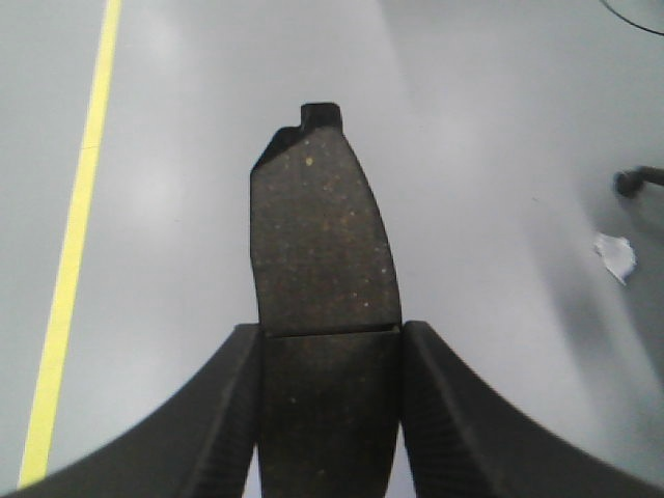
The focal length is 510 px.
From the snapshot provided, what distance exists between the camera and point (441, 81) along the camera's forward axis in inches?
64.95

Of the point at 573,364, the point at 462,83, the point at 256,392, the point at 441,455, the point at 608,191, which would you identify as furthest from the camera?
the point at 462,83

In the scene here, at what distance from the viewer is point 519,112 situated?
1.531 m

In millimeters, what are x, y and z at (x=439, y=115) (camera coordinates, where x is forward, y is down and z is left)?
(1561, -353, -328)

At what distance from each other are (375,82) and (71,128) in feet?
3.081

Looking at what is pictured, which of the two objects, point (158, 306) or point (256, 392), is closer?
point (256, 392)

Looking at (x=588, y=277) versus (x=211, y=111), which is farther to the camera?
(x=211, y=111)

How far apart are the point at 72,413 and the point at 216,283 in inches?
15.55

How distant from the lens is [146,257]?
126.3 cm

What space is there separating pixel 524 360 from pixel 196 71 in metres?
1.296

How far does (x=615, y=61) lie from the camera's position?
1.620 metres

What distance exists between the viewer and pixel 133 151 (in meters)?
1.468

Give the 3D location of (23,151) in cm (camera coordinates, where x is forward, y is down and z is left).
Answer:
(148.2, -22.9, 88.1)

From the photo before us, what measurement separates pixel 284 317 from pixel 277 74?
1711mm

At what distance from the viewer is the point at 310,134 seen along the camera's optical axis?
0.406ft

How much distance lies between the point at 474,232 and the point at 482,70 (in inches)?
25.65

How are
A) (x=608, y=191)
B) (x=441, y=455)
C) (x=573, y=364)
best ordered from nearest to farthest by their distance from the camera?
(x=441, y=455) → (x=573, y=364) → (x=608, y=191)

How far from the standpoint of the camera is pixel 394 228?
1.326 m

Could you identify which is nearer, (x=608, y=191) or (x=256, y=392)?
(x=256, y=392)

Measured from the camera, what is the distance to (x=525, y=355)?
1103 millimetres

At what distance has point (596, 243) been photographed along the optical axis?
4.070 feet

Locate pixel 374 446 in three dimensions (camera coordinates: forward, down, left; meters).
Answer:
(0.120, 0.050, -0.010)

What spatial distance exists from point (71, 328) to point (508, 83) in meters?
1.401
